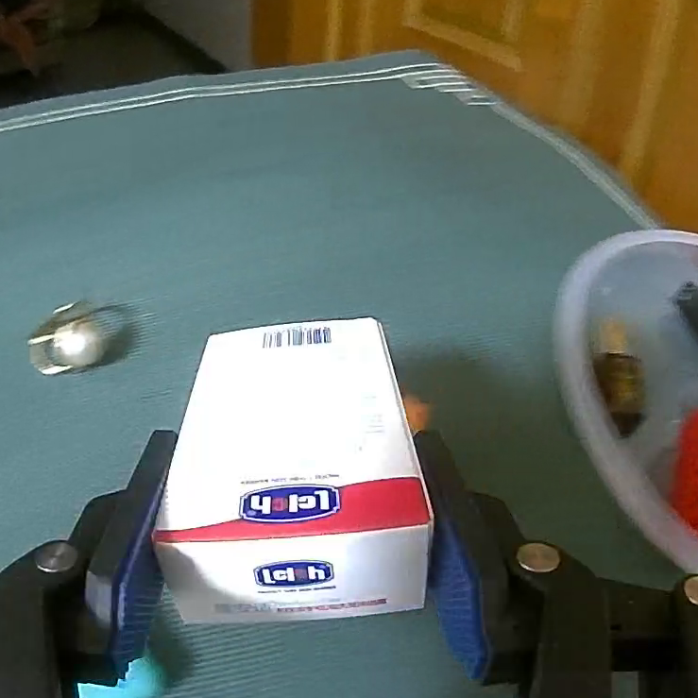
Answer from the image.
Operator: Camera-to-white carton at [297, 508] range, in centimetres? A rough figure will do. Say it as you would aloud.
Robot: Nine centimetres
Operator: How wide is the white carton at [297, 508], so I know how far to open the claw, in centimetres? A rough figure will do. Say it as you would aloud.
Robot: Four centimetres
